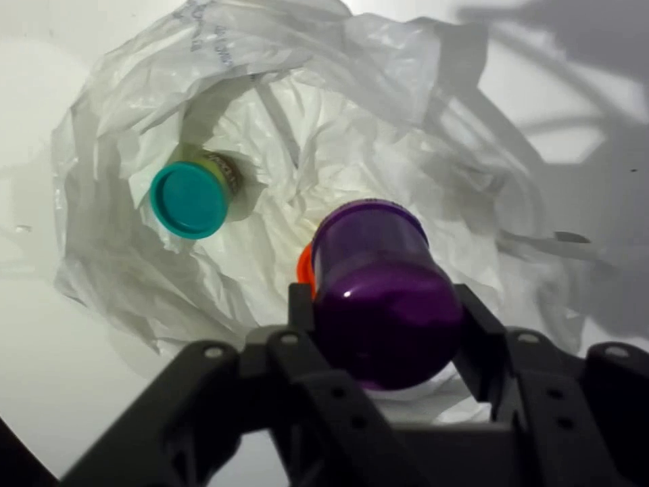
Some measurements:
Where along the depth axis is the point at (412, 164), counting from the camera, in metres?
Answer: About 0.318m from the camera.
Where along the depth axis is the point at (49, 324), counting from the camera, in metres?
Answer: About 0.458m from the camera.
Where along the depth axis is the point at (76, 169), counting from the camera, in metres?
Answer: About 0.280m from the camera.
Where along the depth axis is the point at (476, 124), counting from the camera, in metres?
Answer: About 0.260m from the camera.
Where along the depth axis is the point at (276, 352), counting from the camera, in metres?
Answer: About 0.119m from the camera.
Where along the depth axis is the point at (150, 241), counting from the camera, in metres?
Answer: About 0.360m from the camera.
